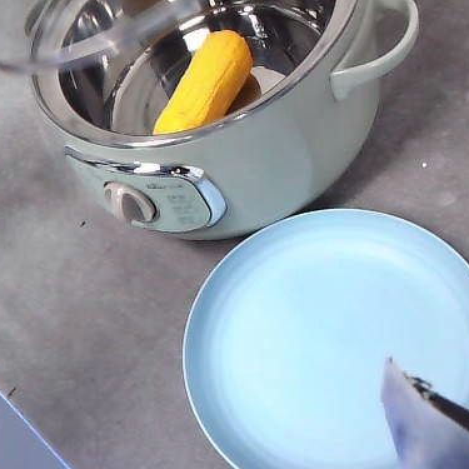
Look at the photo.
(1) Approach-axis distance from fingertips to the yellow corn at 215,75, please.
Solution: Looks like 32.0 cm.
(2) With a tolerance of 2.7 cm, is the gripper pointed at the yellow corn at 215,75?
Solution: No
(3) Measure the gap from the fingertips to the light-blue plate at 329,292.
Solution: roughly 28.6 cm
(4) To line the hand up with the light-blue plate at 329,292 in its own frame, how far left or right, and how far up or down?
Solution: You'd move 9.7 cm right and 8.3 cm down.
